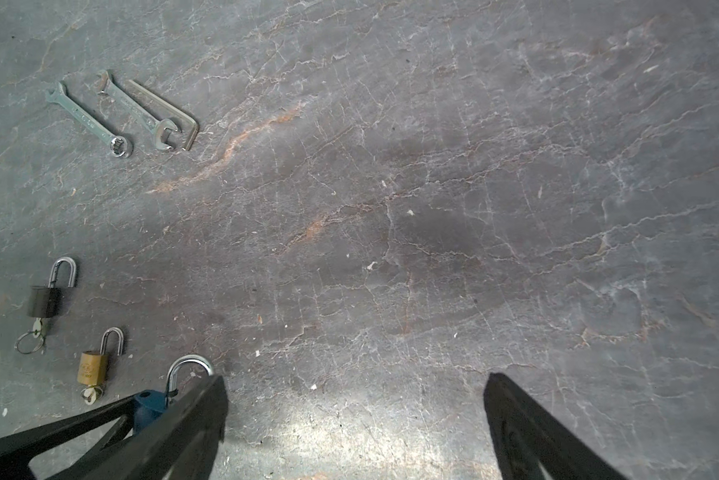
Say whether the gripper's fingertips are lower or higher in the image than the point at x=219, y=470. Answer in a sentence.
In the image, the gripper's fingertips appear higher than the point at x=219, y=470.
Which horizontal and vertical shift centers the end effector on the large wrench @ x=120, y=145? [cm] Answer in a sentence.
To line the gripper up with the large wrench @ x=120, y=145, it should move 24.7 cm left and 3.7 cm up.
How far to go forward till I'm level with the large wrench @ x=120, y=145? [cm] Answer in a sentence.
Along the gripper's pointing direction, the large wrench @ x=120, y=145 lies ahead of the fingertips by 24.3 cm.
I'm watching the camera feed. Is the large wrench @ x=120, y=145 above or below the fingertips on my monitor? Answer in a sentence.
In the shot, the large wrench @ x=120, y=145 is above the fingertips.
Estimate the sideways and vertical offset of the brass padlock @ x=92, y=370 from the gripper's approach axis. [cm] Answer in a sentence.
The in-plane displacement from the gripper axis to the brass padlock @ x=92, y=370 amounts to 23.9 cm left and 12.7 cm down.
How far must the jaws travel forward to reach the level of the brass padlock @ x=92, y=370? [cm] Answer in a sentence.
To be level with the brass padlock @ x=92, y=370, the gripper must still advance 11.5 cm.
